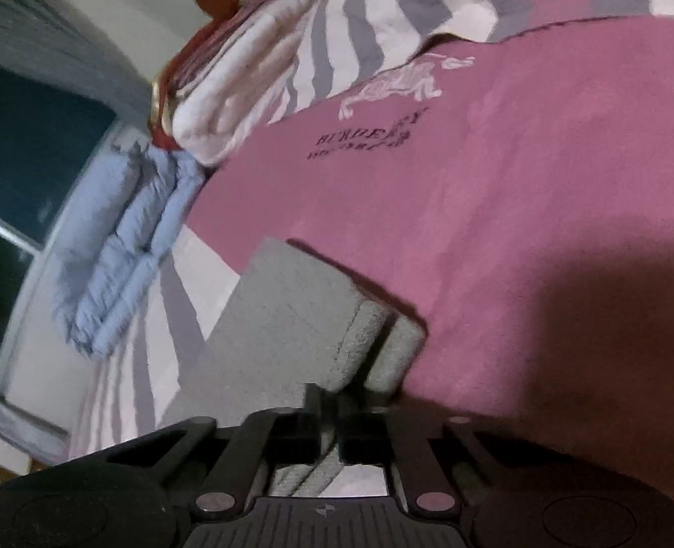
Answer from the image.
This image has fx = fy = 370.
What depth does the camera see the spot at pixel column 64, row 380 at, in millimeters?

Maybe 1447 millimeters.

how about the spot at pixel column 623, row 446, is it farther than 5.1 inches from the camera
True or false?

False

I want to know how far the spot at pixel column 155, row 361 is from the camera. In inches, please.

Its depth is about 16.1 inches.

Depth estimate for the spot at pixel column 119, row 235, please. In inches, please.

It's 30.0 inches away.

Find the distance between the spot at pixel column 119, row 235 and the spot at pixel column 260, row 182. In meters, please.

approx 0.516 meters

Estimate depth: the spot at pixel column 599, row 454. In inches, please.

The camera is 3.1 inches from the spot at pixel column 599, row 454.

